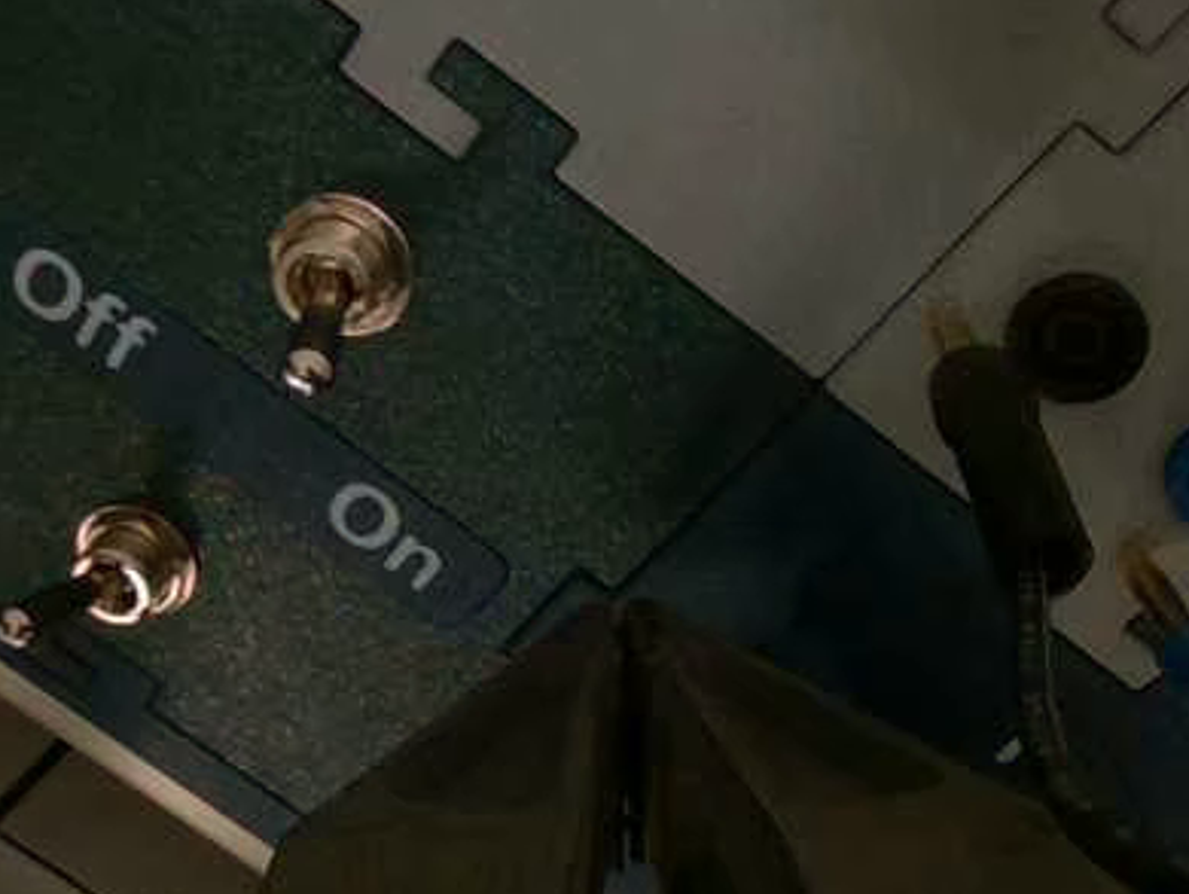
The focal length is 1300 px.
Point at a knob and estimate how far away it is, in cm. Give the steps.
Position in the image: (333, 248)
Edge pixels: (280, 299), (410, 288)
Apparent size = sqrt((410 - 280)^2 + (299 - 288)^2) = 130 px
Real size ≈ 1.5 cm
Depth = focal length * real size / apparent size = 1300 * 1.5 / 130 = 15.0 cm
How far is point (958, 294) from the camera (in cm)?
13.5
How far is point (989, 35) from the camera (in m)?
0.124
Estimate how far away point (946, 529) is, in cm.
14.7
